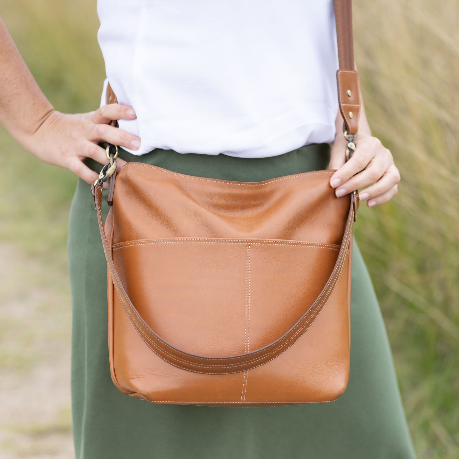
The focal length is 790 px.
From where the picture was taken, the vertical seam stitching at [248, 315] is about 91.4 centimeters away.
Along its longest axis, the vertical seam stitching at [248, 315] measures 17.9 centimeters.
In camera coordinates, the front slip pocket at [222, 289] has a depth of 91.4 centimeters.
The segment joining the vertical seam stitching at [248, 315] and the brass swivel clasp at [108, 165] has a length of 26.0 centimeters.
